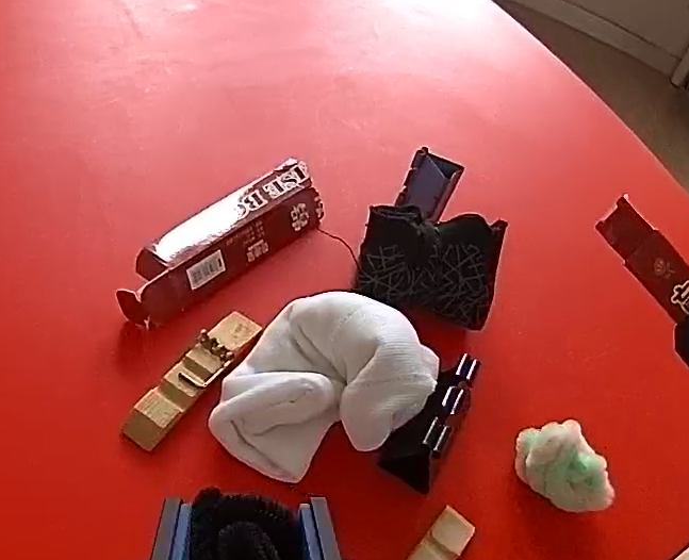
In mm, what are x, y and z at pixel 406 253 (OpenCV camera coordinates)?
(21, -9, 226)

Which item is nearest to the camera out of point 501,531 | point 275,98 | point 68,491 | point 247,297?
point 68,491

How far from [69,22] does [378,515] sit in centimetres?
30.8

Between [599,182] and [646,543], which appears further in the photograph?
[599,182]

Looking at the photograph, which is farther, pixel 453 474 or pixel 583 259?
pixel 583 259

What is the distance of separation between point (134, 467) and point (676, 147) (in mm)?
1800

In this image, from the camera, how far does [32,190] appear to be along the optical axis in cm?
23.8

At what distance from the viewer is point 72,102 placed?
28.1 centimetres

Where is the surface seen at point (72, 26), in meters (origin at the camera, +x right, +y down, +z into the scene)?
(-0.147, -0.148, 0.329)

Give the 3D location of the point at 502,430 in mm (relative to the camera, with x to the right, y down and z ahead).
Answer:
(57, 52, 224)

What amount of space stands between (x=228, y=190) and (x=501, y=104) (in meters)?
0.199

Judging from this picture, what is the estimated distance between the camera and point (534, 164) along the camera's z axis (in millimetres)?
349

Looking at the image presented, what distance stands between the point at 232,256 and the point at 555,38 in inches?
74.61

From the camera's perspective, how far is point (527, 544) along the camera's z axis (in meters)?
0.196

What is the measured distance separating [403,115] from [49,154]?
18.1cm

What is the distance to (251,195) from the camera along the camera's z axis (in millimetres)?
245

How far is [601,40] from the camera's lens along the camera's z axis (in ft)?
6.492

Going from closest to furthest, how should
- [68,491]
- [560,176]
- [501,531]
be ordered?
[68,491], [501,531], [560,176]

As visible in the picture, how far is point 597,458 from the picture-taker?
0.205m

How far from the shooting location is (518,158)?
0.348 meters

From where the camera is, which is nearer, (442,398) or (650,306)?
(442,398)

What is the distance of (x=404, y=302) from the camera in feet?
0.768

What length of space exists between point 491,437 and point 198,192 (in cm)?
14.8
